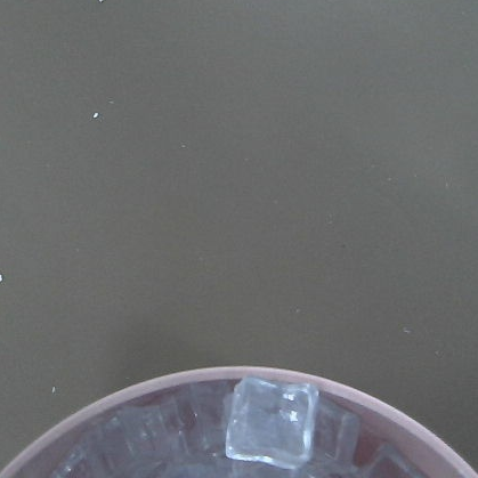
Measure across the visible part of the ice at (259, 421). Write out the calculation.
True size: about 3.0 cm
Endpoints: (229, 418), (313, 428)
Apparent size = sqrt((313 - 229)^2 + (428 - 418)^2) = 85 px
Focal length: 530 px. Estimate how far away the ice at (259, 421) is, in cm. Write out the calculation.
Depth = focal length * true size / apparent size = 530 * 3.0 / 85 = 18.7 cm
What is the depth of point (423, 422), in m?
0.255
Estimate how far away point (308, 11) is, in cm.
28.4
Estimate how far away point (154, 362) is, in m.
0.257
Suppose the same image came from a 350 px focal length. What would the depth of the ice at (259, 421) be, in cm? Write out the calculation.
Depth = focal length * true size / apparent size = 350 * 3.0 / 85 = 12.4 cm
